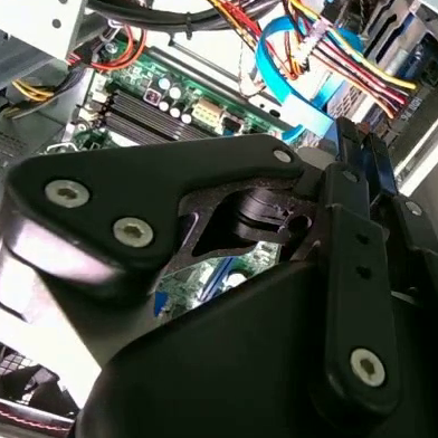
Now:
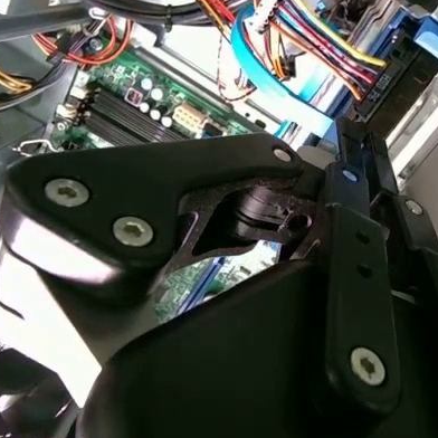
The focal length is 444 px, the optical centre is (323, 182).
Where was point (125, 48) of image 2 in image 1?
[142, 51]
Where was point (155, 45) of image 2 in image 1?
[169, 44]
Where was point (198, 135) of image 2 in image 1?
[217, 129]
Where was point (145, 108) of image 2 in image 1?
[165, 107]
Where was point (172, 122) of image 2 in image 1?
[192, 118]
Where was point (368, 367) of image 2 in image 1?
on the gripper
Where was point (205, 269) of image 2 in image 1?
hidden
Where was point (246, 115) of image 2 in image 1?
[261, 106]
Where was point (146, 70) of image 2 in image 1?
[162, 70]
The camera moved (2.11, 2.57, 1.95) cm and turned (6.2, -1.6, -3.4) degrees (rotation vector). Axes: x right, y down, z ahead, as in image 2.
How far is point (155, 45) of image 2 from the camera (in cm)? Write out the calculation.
In image 1: (169, 44)
Lens distortion: small
Corrected for the turn = (169, 44) rotated by (-6.2, 1.6, 3.4) degrees = (194, 88)
Parallax in y = 88 - 45 = 43 px
Pixels from centre = 88 - 182 = -94 px
Depth = (focal length * move down - pixels from centre * move ahead) / parallax = (444 * 2.57 - (-94) * 1.95) / 43 = (1141.08 - (-183.3)) / 43 = 1324.38 / 43 = 30.8 cm
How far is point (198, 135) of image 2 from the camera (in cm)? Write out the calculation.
In image 1: (217, 129)
Lens distortion: small
Corrected for the turn = (217, 129) rotated by (-6.2, 1.6, 3.4) degrees = (233, 172)
Parallax in y = 172 - 135 = 37 px
Pixels from centre = 172 - 182 = -10 px
Depth = (focal length * move down - pixels from centre * move ahead) / parallax = (444 * 2.57 - (-10) * 1.95) / 37 = (1141.08 - (-19.5)) / 37 = 1160.58 / 37 = 31.4 cm
